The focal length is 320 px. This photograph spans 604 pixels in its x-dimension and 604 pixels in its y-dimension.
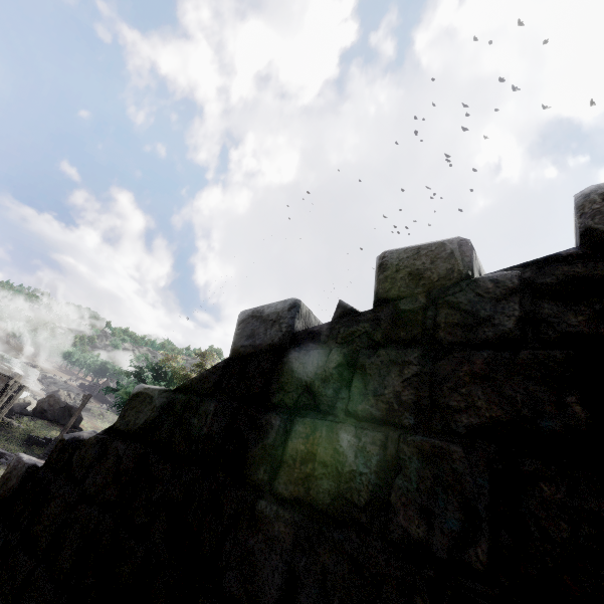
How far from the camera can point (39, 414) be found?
3967cm

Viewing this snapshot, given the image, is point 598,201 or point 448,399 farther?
point 598,201

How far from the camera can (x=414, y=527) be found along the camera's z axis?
1.35m

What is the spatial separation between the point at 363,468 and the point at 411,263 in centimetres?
128

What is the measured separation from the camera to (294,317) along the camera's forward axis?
256cm

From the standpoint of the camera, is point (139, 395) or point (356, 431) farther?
point (139, 395)

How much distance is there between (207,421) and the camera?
244cm

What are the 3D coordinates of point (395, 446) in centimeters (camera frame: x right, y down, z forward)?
(46, 70, 158)

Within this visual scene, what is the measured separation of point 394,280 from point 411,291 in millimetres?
152

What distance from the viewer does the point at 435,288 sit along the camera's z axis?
199 centimetres

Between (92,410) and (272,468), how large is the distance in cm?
8436

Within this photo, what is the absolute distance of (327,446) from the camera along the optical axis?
5.84 feet

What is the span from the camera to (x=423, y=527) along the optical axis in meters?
1.33

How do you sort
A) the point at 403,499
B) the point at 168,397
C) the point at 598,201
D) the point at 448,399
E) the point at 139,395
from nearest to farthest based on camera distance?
the point at 403,499
the point at 448,399
the point at 598,201
the point at 168,397
the point at 139,395

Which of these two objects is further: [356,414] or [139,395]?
[139,395]

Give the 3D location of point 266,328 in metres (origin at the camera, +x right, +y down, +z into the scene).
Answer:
(-0.29, 0.21, 2.64)

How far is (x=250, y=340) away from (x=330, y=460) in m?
1.23

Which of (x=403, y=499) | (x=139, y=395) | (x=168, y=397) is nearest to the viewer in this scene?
(x=403, y=499)

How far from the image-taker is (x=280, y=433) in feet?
6.58

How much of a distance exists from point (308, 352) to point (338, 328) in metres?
0.27

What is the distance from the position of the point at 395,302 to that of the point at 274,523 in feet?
4.70

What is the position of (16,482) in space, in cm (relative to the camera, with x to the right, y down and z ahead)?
(-292, 185, 337)

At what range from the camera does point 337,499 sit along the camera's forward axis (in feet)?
5.21
